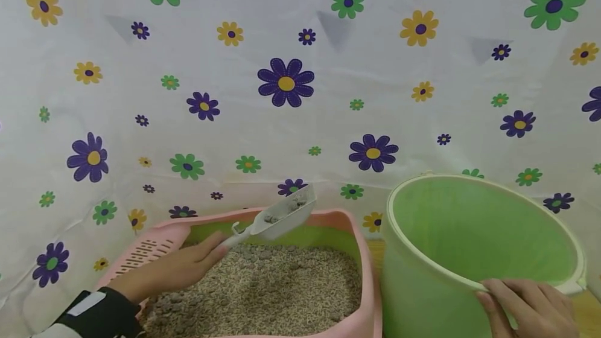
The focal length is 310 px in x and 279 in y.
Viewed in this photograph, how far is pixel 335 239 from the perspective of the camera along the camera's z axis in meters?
0.688

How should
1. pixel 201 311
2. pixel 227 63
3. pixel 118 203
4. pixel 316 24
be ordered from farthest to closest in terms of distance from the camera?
pixel 118 203 → pixel 201 311 → pixel 227 63 → pixel 316 24

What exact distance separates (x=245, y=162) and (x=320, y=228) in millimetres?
224

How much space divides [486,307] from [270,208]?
0.331 m

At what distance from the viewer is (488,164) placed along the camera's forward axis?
1.968 feet

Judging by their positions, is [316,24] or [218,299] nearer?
[316,24]

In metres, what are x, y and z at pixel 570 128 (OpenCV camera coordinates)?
(0.503, -0.083, 0.528)

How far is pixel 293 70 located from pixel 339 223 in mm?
359

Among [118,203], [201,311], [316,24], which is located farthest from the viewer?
[118,203]

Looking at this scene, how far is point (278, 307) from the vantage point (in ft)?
1.942

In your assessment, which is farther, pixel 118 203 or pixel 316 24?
pixel 118 203

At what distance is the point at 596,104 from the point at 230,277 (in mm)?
778

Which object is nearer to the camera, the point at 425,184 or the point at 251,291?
the point at 425,184

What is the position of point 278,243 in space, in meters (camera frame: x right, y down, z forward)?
(-0.049, 0.185, 0.714)

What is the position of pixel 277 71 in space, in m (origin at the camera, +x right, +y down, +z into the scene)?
(-0.038, -0.183, 0.519)

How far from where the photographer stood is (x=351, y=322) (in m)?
0.410

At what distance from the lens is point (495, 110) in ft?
1.750

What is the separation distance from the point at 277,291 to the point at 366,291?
22.6 centimetres

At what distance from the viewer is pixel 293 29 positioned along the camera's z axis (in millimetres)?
475

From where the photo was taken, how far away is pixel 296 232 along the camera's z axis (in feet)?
2.252

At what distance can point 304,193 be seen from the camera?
519 mm

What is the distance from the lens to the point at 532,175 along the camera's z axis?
1.968 ft

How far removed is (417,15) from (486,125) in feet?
0.861
